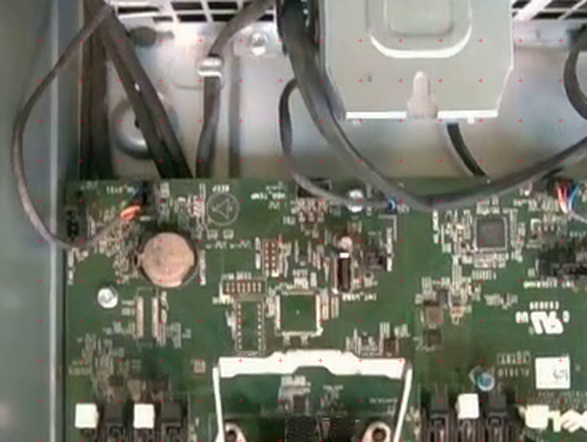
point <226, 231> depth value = 0.24 m
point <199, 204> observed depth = 0.24 m
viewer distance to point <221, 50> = 0.25 m
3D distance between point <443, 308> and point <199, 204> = 0.10 m
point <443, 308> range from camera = 0.24 m
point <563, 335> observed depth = 0.24 m
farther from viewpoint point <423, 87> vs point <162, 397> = point <162, 397>
